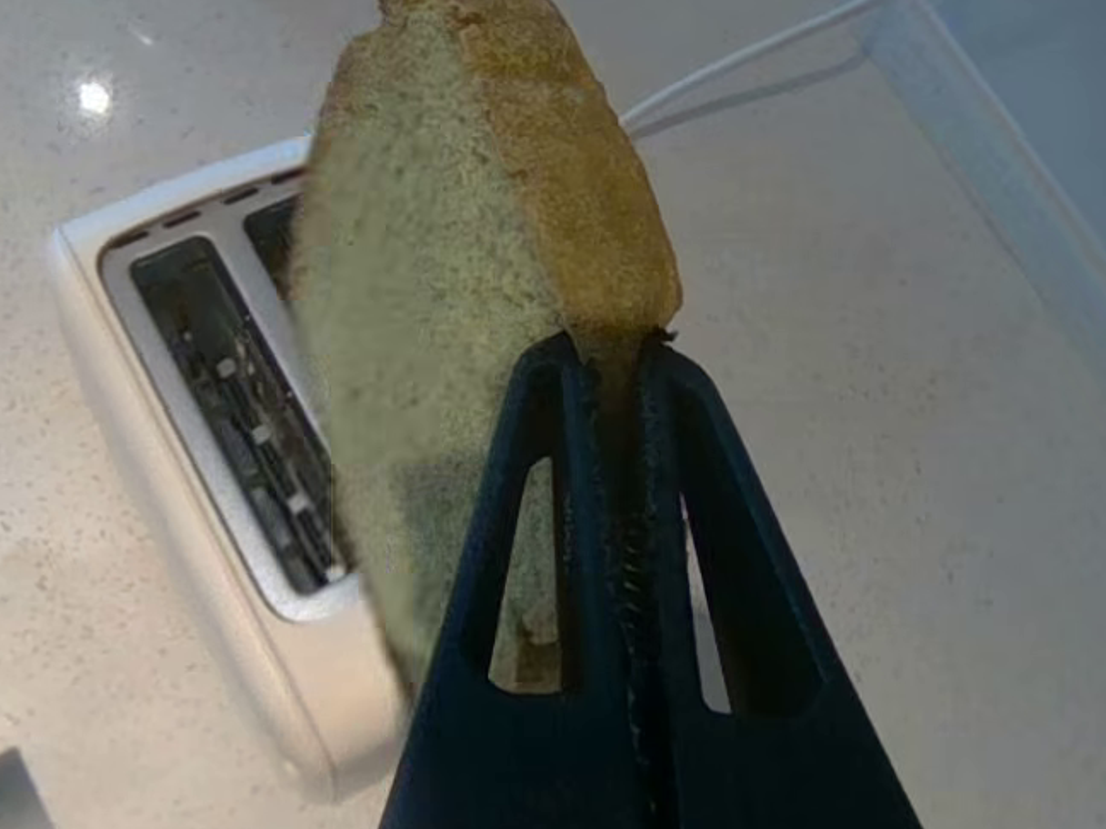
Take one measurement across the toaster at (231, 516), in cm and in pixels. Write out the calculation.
Actual span ≈ 19.4 cm
Opposite edges: (174, 177), (268, 734)
Span in pixels = sqrt((268 - 174)^2 + (734 - 177)^2) = 565 px
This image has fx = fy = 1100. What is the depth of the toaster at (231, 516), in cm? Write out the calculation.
Distance = focal length * actual span / span in pixels = 1100 * 19.4 / 565 = 37.8 cm
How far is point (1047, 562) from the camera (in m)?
0.597
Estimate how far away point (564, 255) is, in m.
0.104
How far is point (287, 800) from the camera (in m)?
0.480
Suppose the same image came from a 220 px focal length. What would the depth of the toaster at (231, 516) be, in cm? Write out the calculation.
Distance = focal length * actual span / span in pixels = 220 * 19.4 / 565 = 7.6 cm
